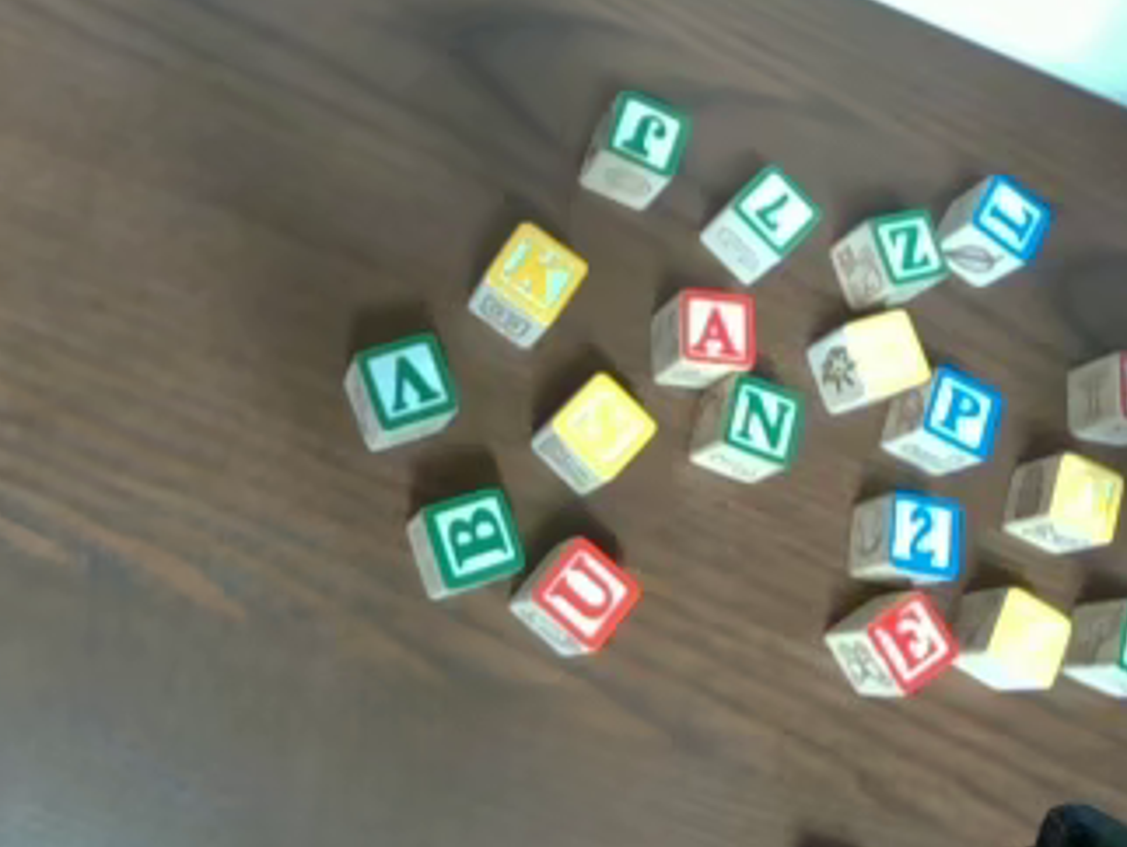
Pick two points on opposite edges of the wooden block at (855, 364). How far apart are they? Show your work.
Physical span ≈ 4.1 cm
Edges: (818, 380), (919, 340)
Apparent span = sqrt((919 - 818)^2 + (380 - 340)^2) = 109 px
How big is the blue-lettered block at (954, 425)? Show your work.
Physical span ≈ 4.0 cm
Edges: (897, 400), (993, 443)
Apparent span = sqrt((993 - 897)^2 + (443 - 400)^2) = 105 px
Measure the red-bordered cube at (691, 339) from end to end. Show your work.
Physical span ≈ 3.8 cm
Edges: (652, 339), (754, 339)
Apparent span = 754 - 652 = 102 px
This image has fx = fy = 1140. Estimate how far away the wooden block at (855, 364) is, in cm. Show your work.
Depth = focal length * physical span / apparent span = 1140 * 4.1 / 109 = 42.9 cm
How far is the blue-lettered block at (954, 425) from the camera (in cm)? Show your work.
Depth = focal length * physical span / apparent span = 1140 * 4.0 / 105 = 43.4 cm
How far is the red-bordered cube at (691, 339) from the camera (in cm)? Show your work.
Depth = focal length * physical span / apparent span = 1140 * 3.8 / 102 = 42.5 cm
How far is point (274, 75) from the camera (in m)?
0.45
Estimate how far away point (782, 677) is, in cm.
44.1
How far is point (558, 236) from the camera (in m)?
0.46
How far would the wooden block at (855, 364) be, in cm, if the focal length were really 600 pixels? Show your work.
Depth = focal length * physical span / apparent span = 600 * 4.1 / 109 = 22.6 cm
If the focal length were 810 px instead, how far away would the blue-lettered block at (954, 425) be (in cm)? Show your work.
Depth = focal length * physical span / apparent span = 810 * 4.0 / 105 = 30.9 cm
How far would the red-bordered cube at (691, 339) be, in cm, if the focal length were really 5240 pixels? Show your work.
Depth = focal length * physical span / apparent span = 5240 * 3.8 / 102 = 195.2 cm
